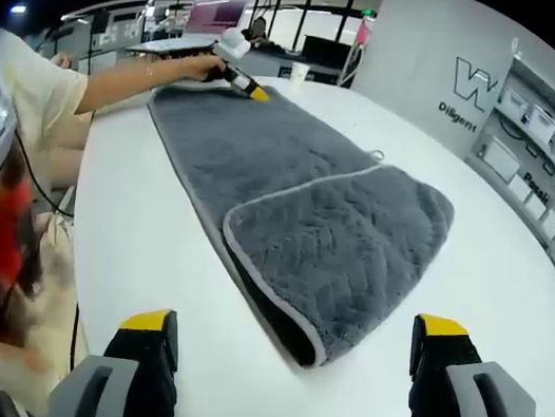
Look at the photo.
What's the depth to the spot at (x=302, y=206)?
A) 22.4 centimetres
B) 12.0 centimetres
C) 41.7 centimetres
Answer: A) 22.4 centimetres
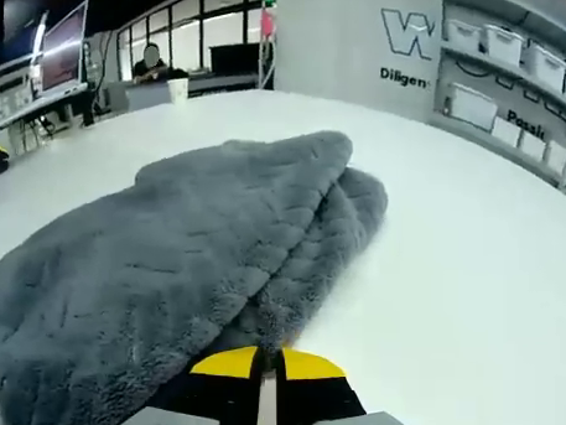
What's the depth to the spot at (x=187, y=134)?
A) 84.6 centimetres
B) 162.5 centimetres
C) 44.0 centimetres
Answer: C) 44.0 centimetres
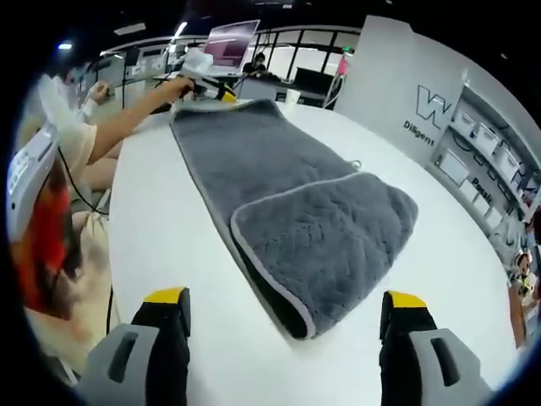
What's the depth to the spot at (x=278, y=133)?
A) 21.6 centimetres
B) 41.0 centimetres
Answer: B) 41.0 centimetres
